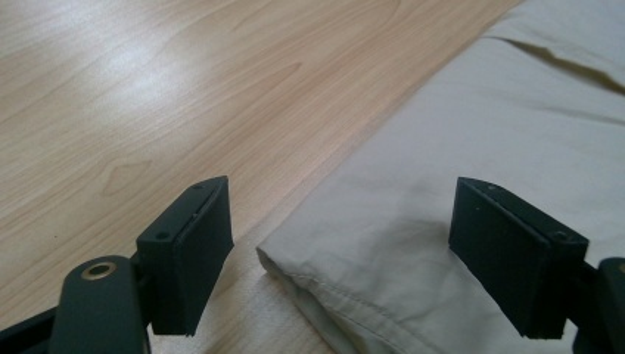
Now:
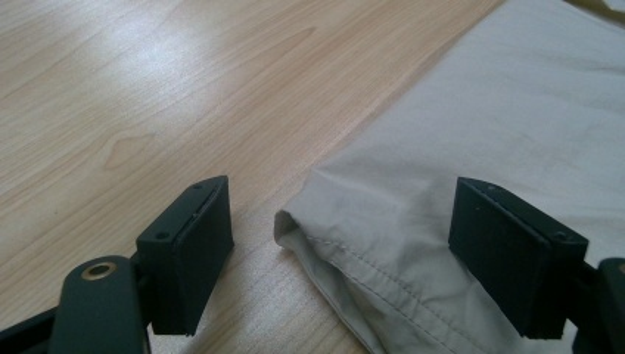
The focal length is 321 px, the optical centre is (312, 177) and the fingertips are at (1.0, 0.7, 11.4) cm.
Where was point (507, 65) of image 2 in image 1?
[470, 104]
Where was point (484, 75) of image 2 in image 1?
[450, 113]
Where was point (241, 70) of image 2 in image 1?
[232, 101]
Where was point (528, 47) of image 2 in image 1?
[487, 89]
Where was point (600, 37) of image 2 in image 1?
[546, 82]
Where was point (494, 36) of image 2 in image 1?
[459, 77]
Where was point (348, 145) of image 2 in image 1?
[332, 172]
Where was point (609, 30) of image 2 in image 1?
[553, 76]
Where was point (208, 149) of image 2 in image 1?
[203, 176]
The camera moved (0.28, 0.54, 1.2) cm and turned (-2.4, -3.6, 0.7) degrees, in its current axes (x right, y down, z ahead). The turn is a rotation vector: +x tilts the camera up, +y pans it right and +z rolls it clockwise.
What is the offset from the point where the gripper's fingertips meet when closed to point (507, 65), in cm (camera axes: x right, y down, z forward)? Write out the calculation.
Same point in image 1: (470, 104)
Lens distortion: small
Corrected for the turn = (470, 104) rotated by (2.4, 3.6, -0.7) degrees = (497, 85)
Shift in y = 85 - 65 = 20 px
Pixels from centre = 85 - 177 = -92 px
Depth = (focal length * move down - pixels from centre * move ahead) / shift = (321 * 0.54 - (-92) * 1.2) / 20 = (173.34 - (-110.4)) / 20 = 283.74 / 20 = 14.2 cm
Right of the camera = (x - centre x) * depth / focal length = (507 - 312) * 14.2 / 321 = 8.6 cm
Down from the camera = (y - centre y) * depth / focal length = (65 - 177) * 14.2 / 321 = -5.0 cm
From the fingertips = (right, down, depth) - fingertips = (8.6, -5.0, 14.2) - (1.0, 0.7, 11.4) = (7.6, -5.7, 2.8) cm
Would closing now pinch that exact spot? no
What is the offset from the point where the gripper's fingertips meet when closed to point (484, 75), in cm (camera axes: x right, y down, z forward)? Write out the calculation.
Same point in image 1: (450, 113)
Lens distortion: small
Corrected for the turn = (450, 113) rotated by (2.4, 3.6, -0.7) degrees = (475, 95)
Shift in y = 95 - 75 = 20 px
Pixels from centre = 95 - 177 = -82 px
Depth = (focal length * move down - pixels from centre * move ahead) / shift = (321 * 0.54 - (-82) * 1.2) / 20 = (173.34 - (-98.4)) / 20 = 271.74 / 20 = 13.6 cm
Right of the camera = (x - centre x) * depth / focal length = (484 - 312) * 13.6 / 321 = 7.3 cm
Down from the camera = (y - centre y) * depth / focal length = (75 - 177) * 13.6 / 321 = -4.3 cm
From the fingertips = (right, down, depth) - fingertips = (7.3, -4.3, 13.6) - (1.0, 0.7, 11.4) = (6.3, -5.0, 2.2) cm
Would closing now pinch that exact spot? no
